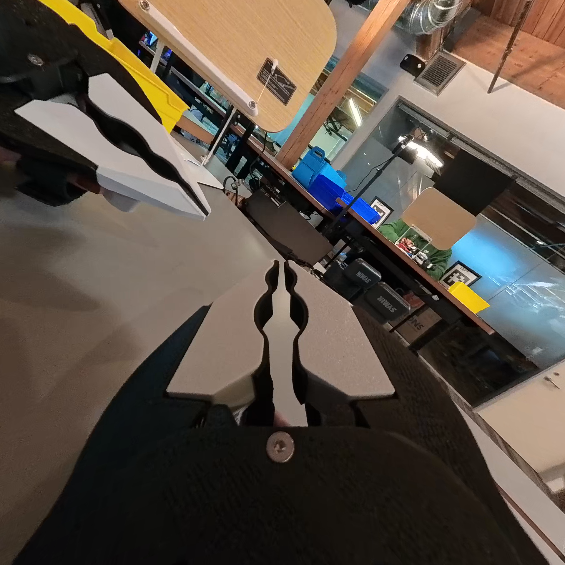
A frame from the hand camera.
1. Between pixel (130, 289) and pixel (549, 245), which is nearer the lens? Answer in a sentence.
Between pixel (549, 245) and pixel (130, 289), the lens is nearest to pixel (130, 289).
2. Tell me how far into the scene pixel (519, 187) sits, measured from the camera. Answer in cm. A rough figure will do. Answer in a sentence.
The distance between the lens and pixel (519, 187) is 289 cm.
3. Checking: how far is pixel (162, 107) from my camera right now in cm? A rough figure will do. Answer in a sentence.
Seen from the camera, pixel (162, 107) lies at a depth of 32 cm.
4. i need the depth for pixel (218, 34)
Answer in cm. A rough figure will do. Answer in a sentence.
The distance between the lens and pixel (218, 34) is 40 cm.
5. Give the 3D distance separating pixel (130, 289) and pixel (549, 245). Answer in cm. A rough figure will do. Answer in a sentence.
Between pixel (130, 289) and pixel (549, 245), the distance is 420 cm.
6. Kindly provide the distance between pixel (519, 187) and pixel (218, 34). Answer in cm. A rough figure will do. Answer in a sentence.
The 3D distance between pixel (519, 187) and pixel (218, 34) comes to 396 cm.
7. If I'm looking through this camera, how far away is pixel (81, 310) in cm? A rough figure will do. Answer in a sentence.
Pixel (81, 310) is at a depth of 14 cm.
